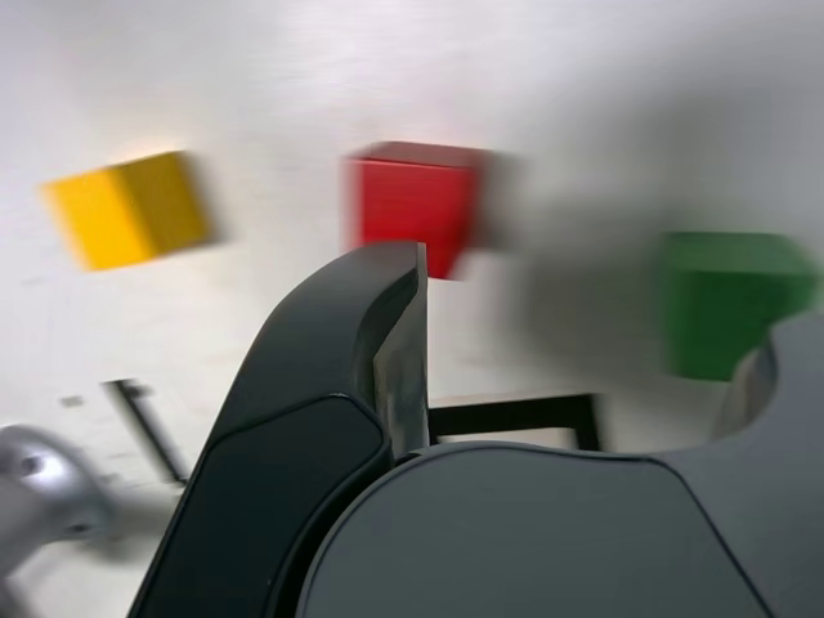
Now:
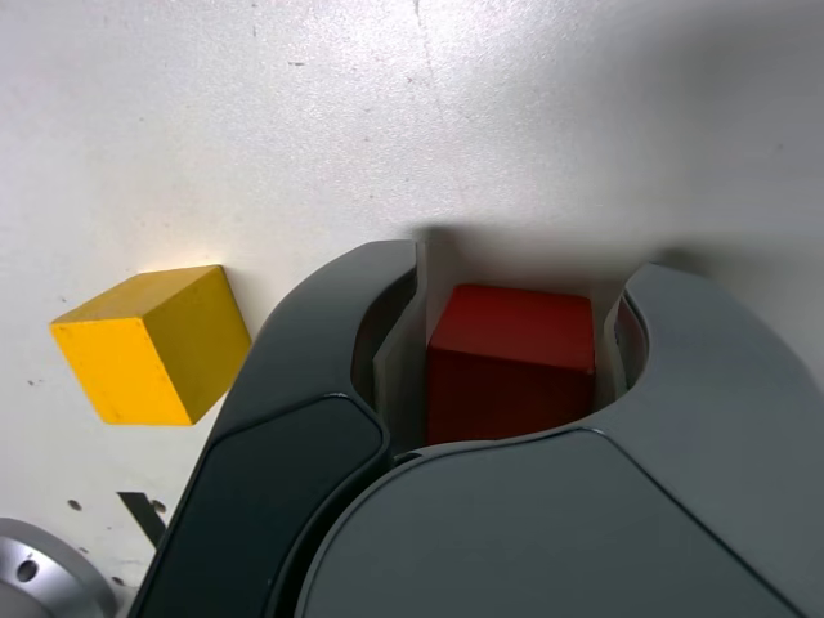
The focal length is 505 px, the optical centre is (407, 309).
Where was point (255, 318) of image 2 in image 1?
[207, 194]
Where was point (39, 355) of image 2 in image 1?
[41, 254]
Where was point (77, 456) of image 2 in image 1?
[73, 349]
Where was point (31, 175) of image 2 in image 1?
[35, 89]
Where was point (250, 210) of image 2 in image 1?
[198, 100]
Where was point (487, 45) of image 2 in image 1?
out of view
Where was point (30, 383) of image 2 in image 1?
[34, 281]
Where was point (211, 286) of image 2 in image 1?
[171, 163]
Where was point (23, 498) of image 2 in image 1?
[28, 401]
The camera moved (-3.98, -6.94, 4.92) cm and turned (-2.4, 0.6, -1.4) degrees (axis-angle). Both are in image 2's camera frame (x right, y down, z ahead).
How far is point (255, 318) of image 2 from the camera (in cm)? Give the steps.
Same point in image 1: (207, 194)
Lens distortion: small
With the camera's turn undone = (207, 194) rotated by (2.4, -0.6, 1.4) degrees = (202, 166)
Parallax in y = 166 − 318 = -152 px
Pixels from centre = 166 − 309 = -143 px
Depth = (focal length × move down − pixels from centre × move ahead) / parallax = (505 × (-6.94) − (-143) × 4.92) / (-152) = (-3504.7 − (-703.56)) / (-152) = -2801.14 / (-152) = 18.4 cm
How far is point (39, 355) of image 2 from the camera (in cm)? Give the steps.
Same point in image 1: (41, 254)
Lens distortion: small
With the camera's turn undone = (41, 254) rotated by (2.4, -0.6, 1.4) degrees = (32, 223)
Parallax in y = 223 − 355 = -132 px
Pixels from centre = 223 − 309 = -86 px
Depth = (focal length × move down − pixels from centre × move ahead) / parallax = (505 × (-6.94) − (-86) × 4.92) / (-132) = (-3504.7 − (-423.12)) / (-132) = -3081.58 / (-132) = 23.3 cm
